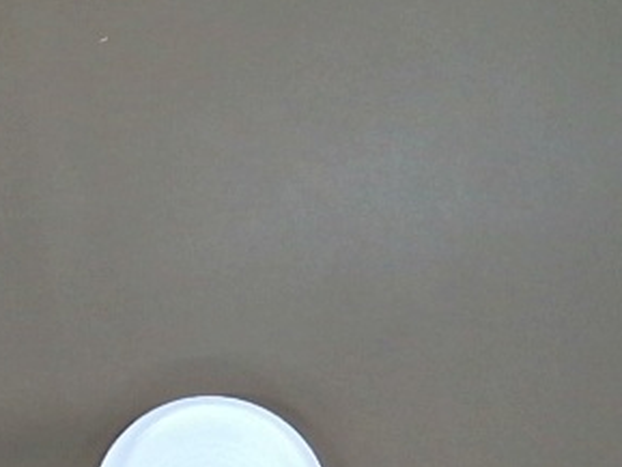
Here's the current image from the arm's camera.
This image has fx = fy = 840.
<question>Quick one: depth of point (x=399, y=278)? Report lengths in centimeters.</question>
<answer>roughly 64.8 cm</answer>
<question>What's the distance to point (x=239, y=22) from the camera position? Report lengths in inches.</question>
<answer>roughly 25.6 in</answer>
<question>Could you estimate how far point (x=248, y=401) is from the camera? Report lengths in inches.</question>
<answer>roughly 25.0 in</answer>
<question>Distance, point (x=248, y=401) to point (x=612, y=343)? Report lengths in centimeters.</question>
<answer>roughly 28.1 cm</answer>
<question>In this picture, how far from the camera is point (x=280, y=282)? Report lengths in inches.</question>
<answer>roughly 25.3 in</answer>
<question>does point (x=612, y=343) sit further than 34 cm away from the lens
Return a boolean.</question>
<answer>true</answer>
